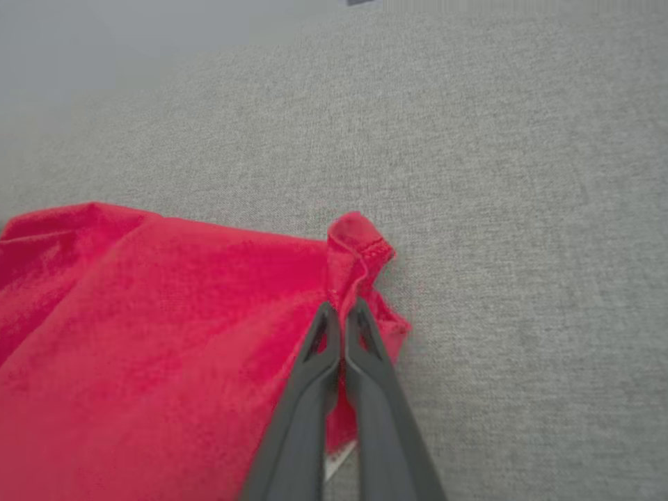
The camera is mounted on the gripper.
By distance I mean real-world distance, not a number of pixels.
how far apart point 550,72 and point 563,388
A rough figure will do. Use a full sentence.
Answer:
Measured point to point, point 550,72 and point 563,388 are 15 cm apart.
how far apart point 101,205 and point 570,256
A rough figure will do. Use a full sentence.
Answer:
Measured point to point, point 101,205 and point 570,256 are 21 cm apart.
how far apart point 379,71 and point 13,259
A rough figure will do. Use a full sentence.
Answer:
Measured point to point, point 379,71 and point 13,259 are 21 cm apart.
